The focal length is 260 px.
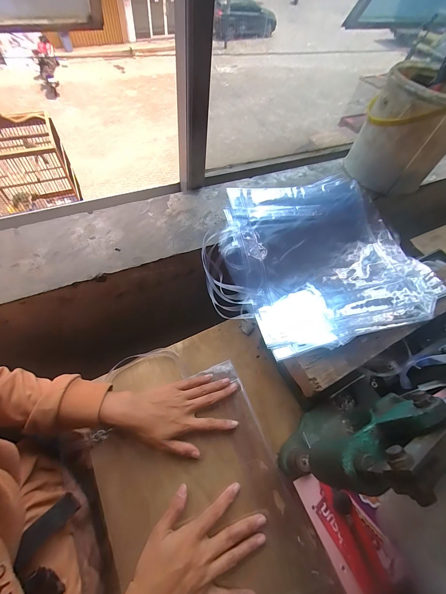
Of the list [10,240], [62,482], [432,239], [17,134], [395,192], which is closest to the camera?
[62,482]

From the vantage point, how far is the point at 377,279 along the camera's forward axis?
0.468 meters

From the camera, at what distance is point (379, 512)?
0.323m

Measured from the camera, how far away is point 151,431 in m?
0.363

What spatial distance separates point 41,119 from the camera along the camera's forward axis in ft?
2.921

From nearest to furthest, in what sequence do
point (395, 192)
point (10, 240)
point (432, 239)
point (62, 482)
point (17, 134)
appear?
point (62, 482)
point (10, 240)
point (395, 192)
point (432, 239)
point (17, 134)

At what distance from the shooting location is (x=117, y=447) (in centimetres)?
38.7

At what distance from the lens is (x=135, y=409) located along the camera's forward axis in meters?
0.365

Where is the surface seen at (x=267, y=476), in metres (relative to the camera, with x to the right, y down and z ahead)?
(0.062, 0.255, 0.385)

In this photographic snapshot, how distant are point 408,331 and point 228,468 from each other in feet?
1.148

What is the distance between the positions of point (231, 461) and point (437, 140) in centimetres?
64.6

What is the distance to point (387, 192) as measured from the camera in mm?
560

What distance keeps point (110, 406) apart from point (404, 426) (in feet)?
1.093

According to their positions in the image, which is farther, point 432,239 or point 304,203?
point 432,239

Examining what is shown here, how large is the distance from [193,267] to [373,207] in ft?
1.303

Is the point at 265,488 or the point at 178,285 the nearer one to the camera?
the point at 265,488

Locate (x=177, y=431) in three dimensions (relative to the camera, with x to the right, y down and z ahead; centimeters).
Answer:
(-6.5, 19.1, 37.8)

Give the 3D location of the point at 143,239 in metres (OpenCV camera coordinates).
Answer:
(-0.143, -0.104, 0.449)

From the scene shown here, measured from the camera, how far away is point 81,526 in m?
0.347

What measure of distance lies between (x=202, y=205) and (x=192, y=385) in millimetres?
339

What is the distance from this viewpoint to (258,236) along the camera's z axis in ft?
1.499

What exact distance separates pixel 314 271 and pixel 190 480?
384 millimetres
